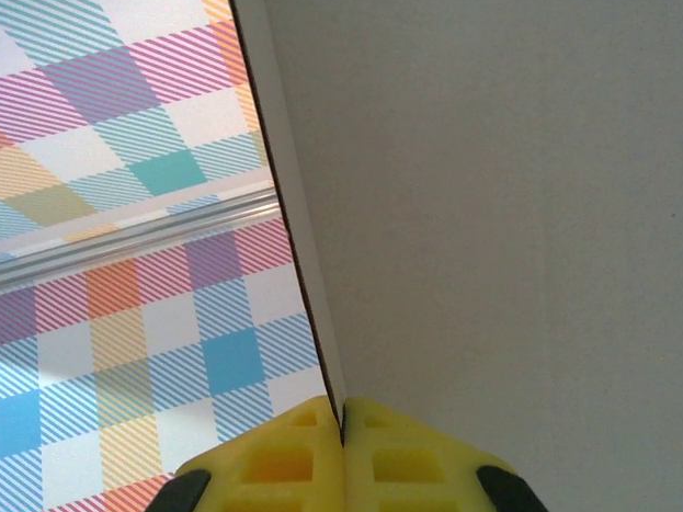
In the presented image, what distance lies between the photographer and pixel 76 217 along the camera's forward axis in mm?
654

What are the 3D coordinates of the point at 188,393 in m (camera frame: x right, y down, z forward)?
(-0.235, 0.210, 0.652)

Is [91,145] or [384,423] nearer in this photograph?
[384,423]

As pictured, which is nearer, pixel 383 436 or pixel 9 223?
pixel 383 436

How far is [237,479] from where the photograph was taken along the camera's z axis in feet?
0.201

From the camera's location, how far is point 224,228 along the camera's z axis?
74.5 cm

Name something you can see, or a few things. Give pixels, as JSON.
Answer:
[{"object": "raised panel", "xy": [482, 214]}]

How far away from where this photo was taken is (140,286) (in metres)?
0.714

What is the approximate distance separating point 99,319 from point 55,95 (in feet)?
1.241

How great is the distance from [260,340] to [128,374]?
0.696ft

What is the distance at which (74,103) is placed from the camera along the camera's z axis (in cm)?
47.0

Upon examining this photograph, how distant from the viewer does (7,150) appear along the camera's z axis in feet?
1.643

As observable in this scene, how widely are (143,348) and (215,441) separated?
0.189 metres

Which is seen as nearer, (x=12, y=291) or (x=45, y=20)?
(x=45, y=20)

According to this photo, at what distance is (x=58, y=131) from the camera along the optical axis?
0.498 m

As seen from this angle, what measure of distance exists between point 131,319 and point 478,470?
0.733m

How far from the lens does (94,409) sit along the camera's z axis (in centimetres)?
64.7

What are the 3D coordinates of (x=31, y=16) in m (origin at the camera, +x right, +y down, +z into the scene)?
(-0.276, -0.213, 0.377)
